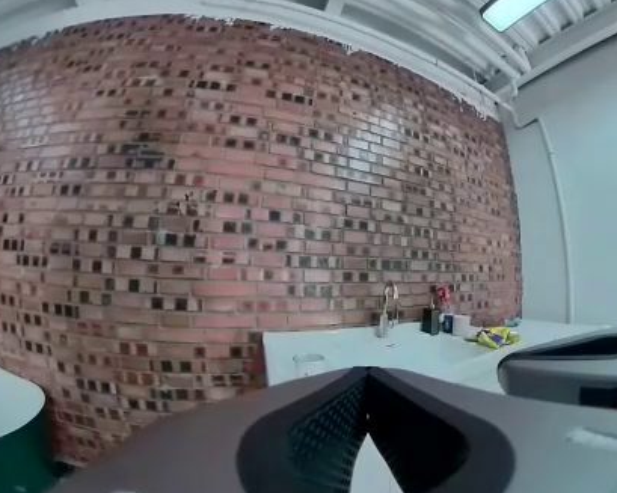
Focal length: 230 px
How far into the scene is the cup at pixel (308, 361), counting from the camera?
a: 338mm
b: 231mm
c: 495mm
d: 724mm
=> c: 495mm
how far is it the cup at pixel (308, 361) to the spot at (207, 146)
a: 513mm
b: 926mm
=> b: 926mm
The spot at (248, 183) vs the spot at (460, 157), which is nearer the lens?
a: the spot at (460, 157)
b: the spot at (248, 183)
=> b: the spot at (248, 183)
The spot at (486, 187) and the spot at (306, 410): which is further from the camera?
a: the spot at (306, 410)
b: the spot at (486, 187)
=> b: the spot at (486, 187)
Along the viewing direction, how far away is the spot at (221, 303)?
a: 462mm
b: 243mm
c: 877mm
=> c: 877mm
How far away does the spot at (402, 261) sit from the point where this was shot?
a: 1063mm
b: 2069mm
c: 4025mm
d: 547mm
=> a: 1063mm
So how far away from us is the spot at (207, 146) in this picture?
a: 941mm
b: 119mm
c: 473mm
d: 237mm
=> a: 941mm
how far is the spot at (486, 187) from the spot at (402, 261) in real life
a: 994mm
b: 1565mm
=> a: 994mm
